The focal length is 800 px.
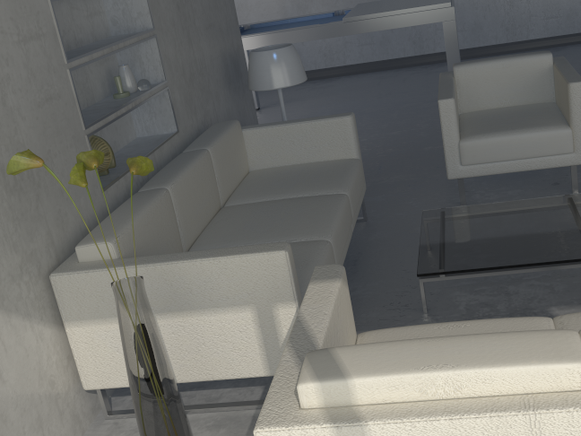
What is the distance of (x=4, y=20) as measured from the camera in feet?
8.57

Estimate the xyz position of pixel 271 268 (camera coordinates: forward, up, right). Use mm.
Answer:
(2490, -157, -59)

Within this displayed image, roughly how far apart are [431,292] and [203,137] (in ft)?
4.47

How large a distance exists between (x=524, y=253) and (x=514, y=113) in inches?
60.4

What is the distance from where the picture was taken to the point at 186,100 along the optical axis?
4152 millimetres

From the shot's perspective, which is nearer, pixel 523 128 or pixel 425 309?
pixel 425 309

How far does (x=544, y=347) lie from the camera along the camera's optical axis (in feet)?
5.02

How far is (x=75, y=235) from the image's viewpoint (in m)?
2.91

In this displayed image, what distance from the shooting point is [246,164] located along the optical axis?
4230mm

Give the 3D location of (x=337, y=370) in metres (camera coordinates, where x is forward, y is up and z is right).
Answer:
(1.61, -0.31, 0.10)

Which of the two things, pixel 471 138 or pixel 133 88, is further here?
pixel 471 138

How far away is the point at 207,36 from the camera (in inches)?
181

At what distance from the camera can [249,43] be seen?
21.3ft

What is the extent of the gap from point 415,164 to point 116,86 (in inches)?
82.8

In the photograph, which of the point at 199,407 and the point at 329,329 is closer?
the point at 329,329

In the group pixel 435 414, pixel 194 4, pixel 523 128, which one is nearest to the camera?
pixel 435 414

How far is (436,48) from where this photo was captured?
8552mm

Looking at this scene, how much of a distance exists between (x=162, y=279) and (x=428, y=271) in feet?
3.52

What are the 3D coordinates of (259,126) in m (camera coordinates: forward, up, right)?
(4.24, 0.48, -0.16)

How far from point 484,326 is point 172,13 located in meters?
2.57

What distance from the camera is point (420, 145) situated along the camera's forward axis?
5550 millimetres

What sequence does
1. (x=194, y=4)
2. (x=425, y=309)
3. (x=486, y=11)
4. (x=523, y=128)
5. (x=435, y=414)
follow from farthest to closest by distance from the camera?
(x=486, y=11) → (x=194, y=4) → (x=523, y=128) → (x=425, y=309) → (x=435, y=414)

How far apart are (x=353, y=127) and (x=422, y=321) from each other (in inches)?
53.7
